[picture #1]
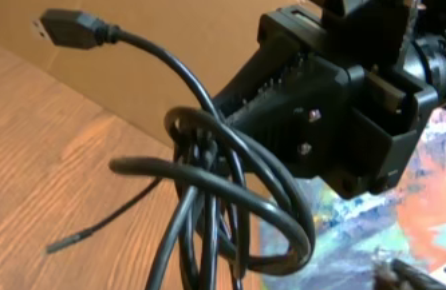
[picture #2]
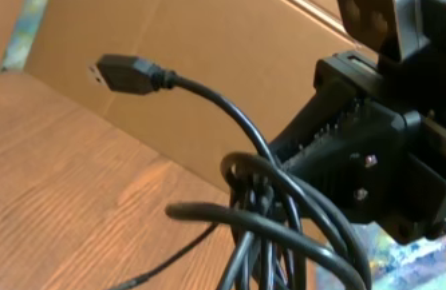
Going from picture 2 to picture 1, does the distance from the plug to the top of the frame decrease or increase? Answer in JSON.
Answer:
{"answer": "decrease"}
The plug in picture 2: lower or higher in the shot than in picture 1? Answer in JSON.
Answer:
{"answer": "lower"}
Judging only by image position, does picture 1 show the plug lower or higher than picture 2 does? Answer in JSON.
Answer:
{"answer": "higher"}
